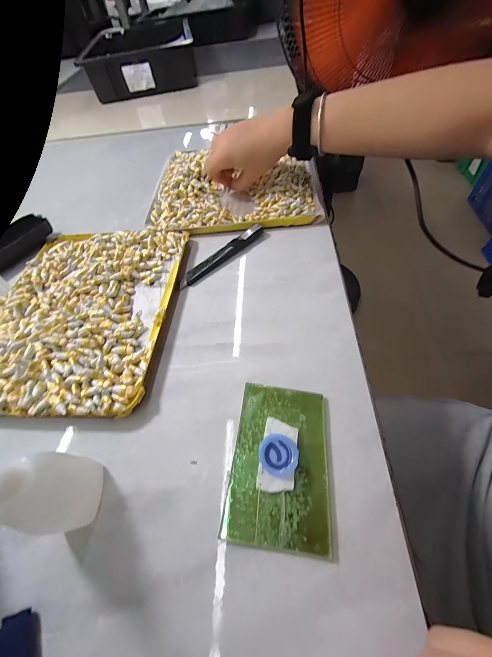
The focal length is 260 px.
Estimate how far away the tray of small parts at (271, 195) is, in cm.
40.1
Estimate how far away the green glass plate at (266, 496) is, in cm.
19.0
